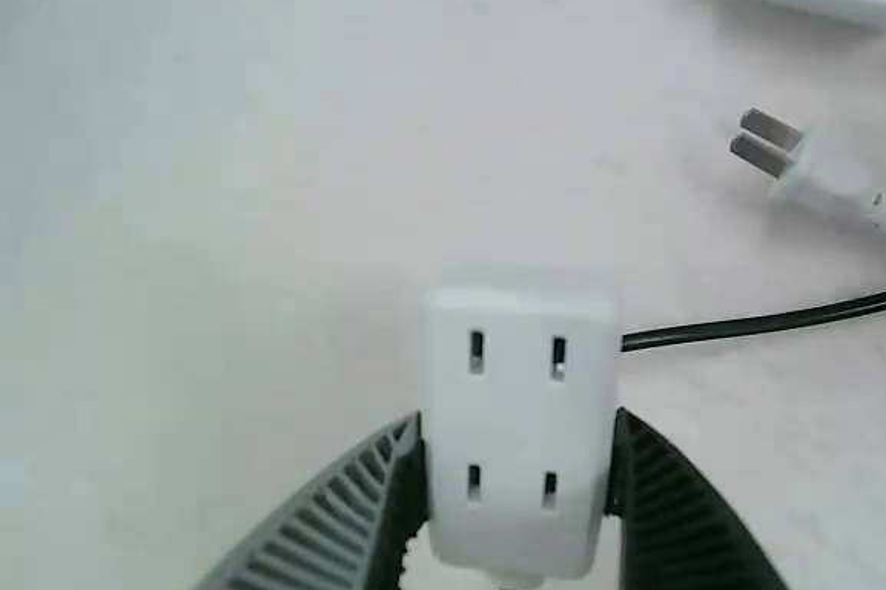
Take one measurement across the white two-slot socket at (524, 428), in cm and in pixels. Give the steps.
Real size ≈ 3.1 cm
Opposite edges: (424, 427), (611, 430)
Apparent size = √((611 − 424)² + (430 − 427)²) = 187 px
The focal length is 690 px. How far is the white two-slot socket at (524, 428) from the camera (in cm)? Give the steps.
Depth = focal length × real size / apparent size = 690 × 3.1 / 187 = 11.4 cm
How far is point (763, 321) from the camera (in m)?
0.201
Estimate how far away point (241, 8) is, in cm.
22.4
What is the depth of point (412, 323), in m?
0.236
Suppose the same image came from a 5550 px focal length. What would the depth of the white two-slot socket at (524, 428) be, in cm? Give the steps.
Depth = focal length × real size / apparent size = 5550 × 3.1 / 187 = 92.0 cm
